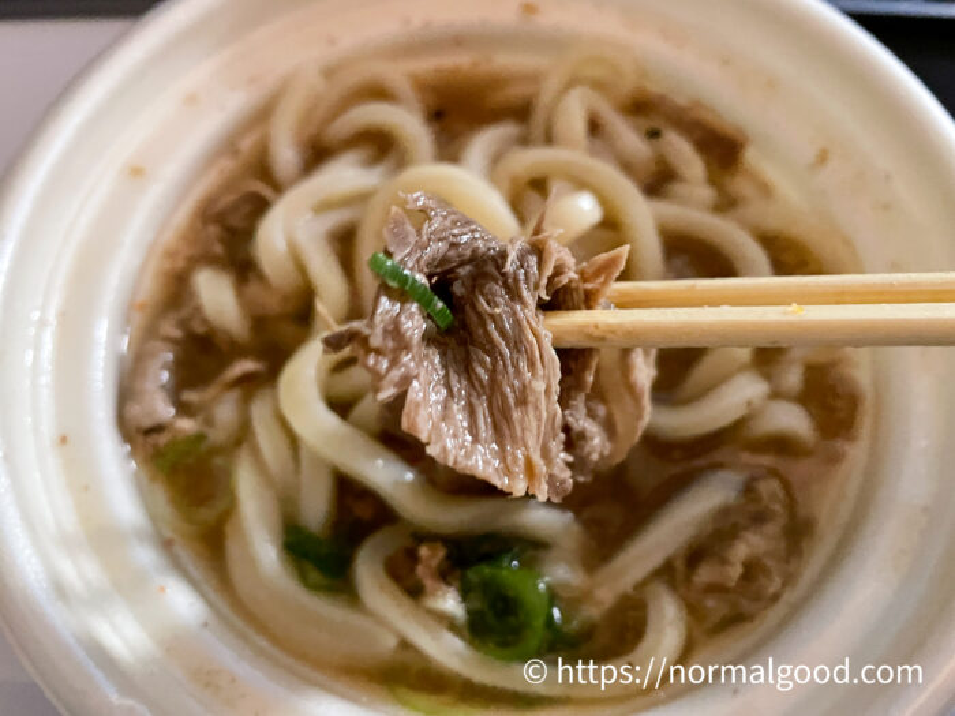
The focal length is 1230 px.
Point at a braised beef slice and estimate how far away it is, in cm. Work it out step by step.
Position in the image: (489, 353)
Endpoints: (407, 198), (562, 495)
Size in pixels = √((562 - 407)² + (495 - 198)²) = 335 px
Real size ≈ 5.0 cm
Distance from the camera = focal length · real size / size in pixels = 1230 · 5.0 / 335 = 18.4 cm
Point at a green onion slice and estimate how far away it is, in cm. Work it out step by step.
Position in the image: (411, 288)
Endpoints: (371, 255), (452, 322)
Size in pixels = √((452 - 371)² + (322 - 255)²) = 105 px
Real size ≈ 1.5 cm
Distance from the camera = focal length · real size / size in pixels = 1230 · 1.5 / 105 = 17.6 cm
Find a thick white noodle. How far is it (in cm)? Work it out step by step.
Position in the image: (483, 664)
Endpoints: (360, 596), (677, 659)
Size in pixels = √((677 - 360)² + (659 - 596)²) = 323 px
Real size ≈ 5.4 cm
Distance from the camera = focal length · real size / size in pixels = 1230 · 5.4 / 323 = 20.6 cm
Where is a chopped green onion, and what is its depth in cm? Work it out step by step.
Position in the image: (506, 611)
Endpoints: (482, 563), (531, 658)
Size in pixels = √((531 - 482)² + (658 - 563)²) = 107 px
Real size ≈ 1.8 cm
Distance from the camera = focal length · real size / size in pixels = 1230 · 1.8 / 107 = 20.7 cm
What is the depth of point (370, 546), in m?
0.210
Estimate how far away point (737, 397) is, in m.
0.215
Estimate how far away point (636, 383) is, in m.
0.203
